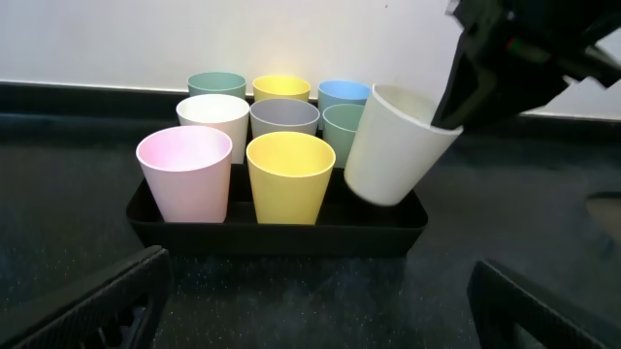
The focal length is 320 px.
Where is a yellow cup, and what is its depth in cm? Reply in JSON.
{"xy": [292, 158], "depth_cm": 29.9}
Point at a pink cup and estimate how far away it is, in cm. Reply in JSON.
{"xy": [184, 153], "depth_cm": 28.6}
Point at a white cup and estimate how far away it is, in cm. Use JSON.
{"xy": [400, 145], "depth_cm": 22.4}
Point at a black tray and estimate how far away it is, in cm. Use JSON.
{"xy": [361, 229], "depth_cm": 26.4}
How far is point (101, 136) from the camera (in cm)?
43.2
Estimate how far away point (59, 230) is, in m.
0.289
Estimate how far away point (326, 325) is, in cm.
23.5
